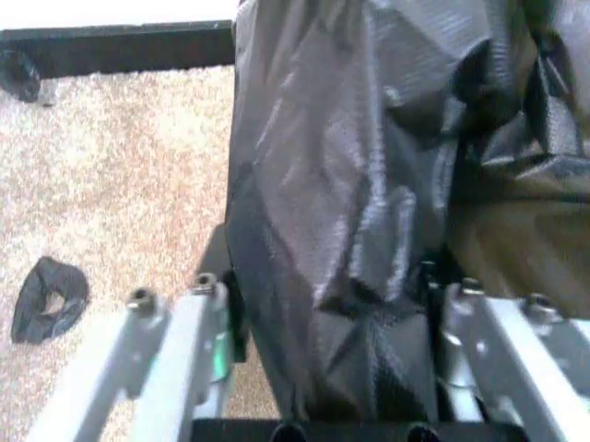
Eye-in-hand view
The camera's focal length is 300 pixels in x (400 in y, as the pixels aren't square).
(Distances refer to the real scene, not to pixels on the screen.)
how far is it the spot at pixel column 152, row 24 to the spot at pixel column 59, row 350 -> Around 28.8 centimeters.
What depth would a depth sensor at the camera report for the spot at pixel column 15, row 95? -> Around 35.4 centimeters.
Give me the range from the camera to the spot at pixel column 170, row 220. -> Around 34.5 centimeters.
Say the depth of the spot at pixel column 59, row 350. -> Around 29.0 centimeters.
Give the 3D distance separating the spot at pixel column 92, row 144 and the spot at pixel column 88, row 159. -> Around 1.6 centimeters.
